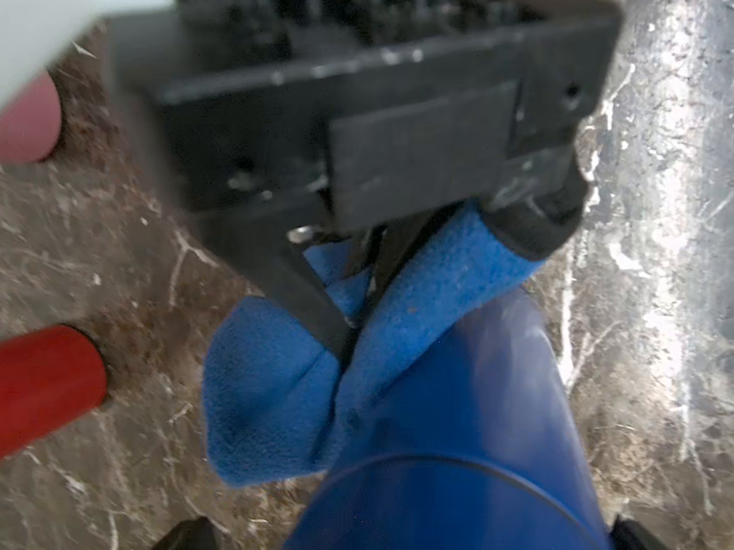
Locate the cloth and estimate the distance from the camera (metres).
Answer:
(266, 394), 0.140 m
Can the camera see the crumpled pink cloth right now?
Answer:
no
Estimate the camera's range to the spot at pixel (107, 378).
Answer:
0.329 m
